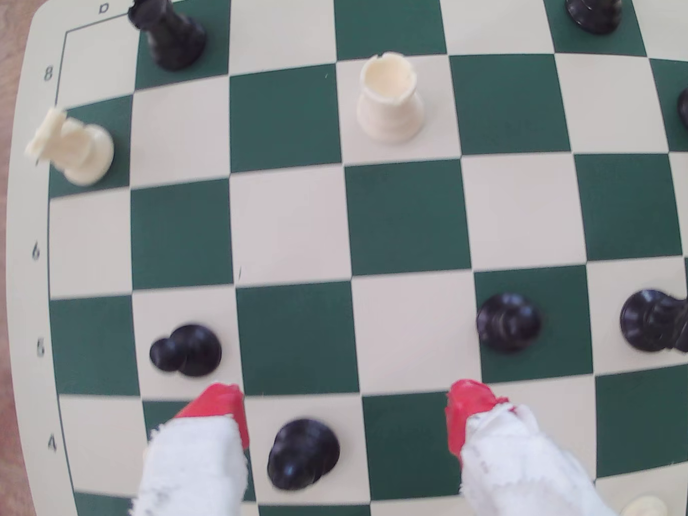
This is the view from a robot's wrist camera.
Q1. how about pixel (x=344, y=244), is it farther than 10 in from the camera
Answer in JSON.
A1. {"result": false}

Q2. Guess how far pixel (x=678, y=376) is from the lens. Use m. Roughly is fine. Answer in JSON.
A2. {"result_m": 0.18}

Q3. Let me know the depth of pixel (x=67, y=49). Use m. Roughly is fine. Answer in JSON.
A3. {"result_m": 0.21}

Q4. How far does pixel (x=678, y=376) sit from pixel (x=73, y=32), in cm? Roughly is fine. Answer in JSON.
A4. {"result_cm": 26}

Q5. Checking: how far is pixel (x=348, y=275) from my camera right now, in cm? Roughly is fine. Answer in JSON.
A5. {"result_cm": 19}

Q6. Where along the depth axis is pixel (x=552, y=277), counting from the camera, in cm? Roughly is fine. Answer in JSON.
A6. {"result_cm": 19}

